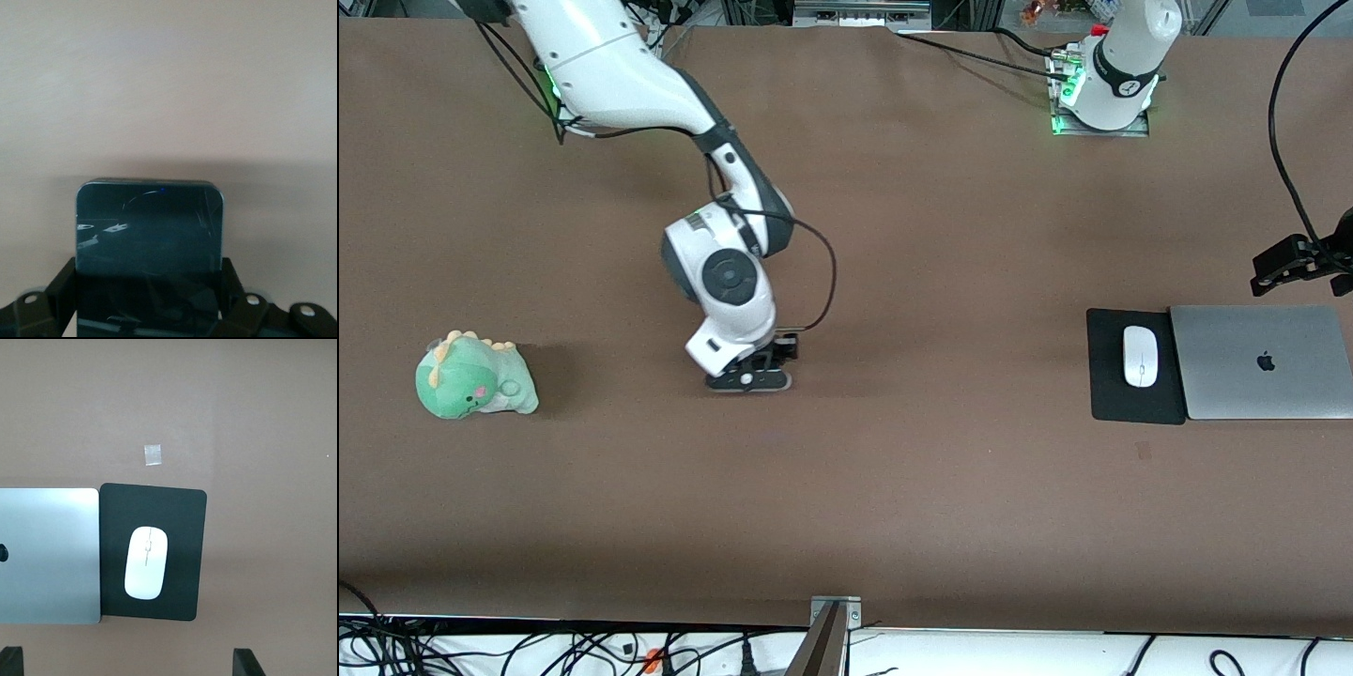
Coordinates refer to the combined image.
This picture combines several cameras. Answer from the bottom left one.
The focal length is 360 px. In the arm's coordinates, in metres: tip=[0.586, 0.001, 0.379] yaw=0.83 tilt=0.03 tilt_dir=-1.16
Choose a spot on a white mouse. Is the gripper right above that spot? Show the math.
White mouse: at (147, 562)
Spot straight below the gripper: (148, 534)
Offset right in the image ≈ -0.003 m
Offset up in the image ≈ -0.040 m
Image right, in the arm's axes = (cos(yaw), sin(yaw)) = (cos(0.83), sin(0.83)) = (0.675, 0.738)
Image up, in the arm's axes = (-sin(yaw), cos(yaw)) = (-0.738, 0.675)
Move = offset right × image right + offset up × image up = -0.003 × (0.675, 0.738) + (-0.040) × (-0.738, 0.675) = (0.027, -0.029) m
New position = tip + move = (0.586, 0.001) + (0.027, -0.029) = (0.613, -0.028) m
Length of the move = √(0.027² + (-0.029)²) = 0.040 m
Lined up (within 0.02 m)? 0.040 ≥ 0.02, so no
